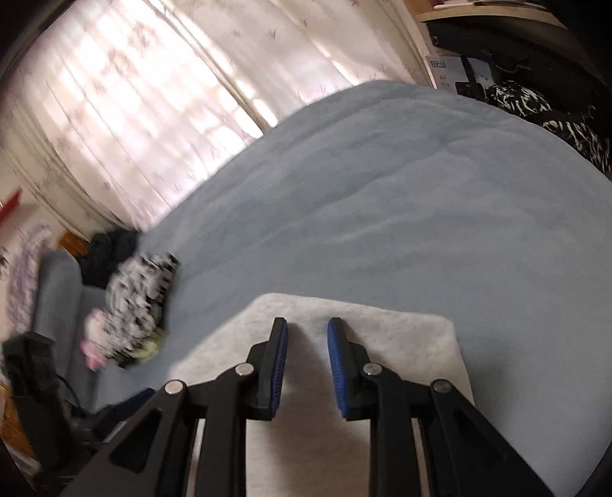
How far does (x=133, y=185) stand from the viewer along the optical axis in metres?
0.972

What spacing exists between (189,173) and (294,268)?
3.370 ft

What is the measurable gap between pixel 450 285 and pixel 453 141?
0.287 meters

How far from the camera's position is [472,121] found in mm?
314

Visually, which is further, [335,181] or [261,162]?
[261,162]

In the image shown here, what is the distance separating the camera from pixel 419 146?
1.165ft

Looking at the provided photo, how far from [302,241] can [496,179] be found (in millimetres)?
310

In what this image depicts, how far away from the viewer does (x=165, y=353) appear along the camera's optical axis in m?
0.395

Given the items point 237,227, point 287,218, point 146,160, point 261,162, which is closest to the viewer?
point 287,218

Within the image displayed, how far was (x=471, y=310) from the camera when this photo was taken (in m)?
0.177

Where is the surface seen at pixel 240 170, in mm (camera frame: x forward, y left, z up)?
(772, 238, 333)

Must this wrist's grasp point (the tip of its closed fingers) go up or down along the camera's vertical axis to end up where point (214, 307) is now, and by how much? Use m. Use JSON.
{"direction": "down", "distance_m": 0.039}

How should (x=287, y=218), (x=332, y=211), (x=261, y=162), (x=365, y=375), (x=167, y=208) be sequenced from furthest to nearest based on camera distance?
1. (x=167, y=208)
2. (x=261, y=162)
3. (x=287, y=218)
4. (x=332, y=211)
5. (x=365, y=375)

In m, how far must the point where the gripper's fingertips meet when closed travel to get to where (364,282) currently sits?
0.147

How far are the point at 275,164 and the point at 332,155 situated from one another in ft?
0.658

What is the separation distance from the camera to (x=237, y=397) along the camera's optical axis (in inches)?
2.65

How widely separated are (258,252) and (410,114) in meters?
0.464

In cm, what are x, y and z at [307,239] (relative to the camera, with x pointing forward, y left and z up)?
(35.7, -0.1, 3.7)

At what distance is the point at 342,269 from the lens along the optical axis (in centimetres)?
28.8

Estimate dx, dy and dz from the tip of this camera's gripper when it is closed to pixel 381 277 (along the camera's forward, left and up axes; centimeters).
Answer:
(12.4, -8.2, 2.1)

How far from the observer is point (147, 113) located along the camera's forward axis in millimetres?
754

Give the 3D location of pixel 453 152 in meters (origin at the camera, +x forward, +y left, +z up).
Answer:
(0.304, -0.242, 0.185)

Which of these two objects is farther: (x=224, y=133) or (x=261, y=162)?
(x=224, y=133)

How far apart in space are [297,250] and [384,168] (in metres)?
0.205

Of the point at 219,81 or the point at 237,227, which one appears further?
the point at 219,81

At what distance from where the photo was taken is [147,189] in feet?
3.329

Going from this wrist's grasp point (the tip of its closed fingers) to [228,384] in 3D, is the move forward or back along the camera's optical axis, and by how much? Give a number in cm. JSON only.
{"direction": "back", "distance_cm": 5.7}
